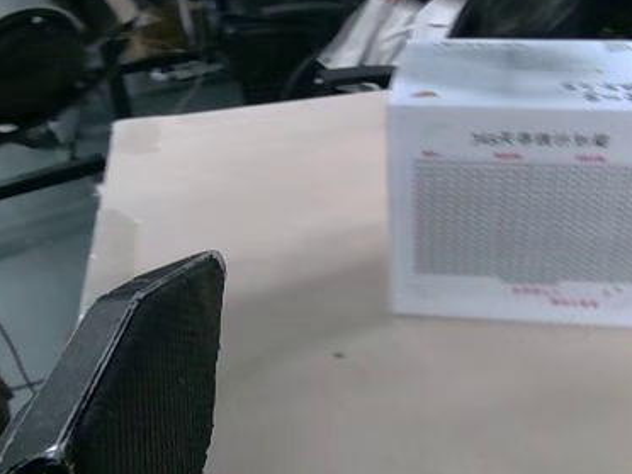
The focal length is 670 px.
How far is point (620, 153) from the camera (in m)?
0.347
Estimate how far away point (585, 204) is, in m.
0.365
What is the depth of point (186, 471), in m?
0.079
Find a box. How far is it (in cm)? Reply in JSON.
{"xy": [536, 152], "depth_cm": 36.0}
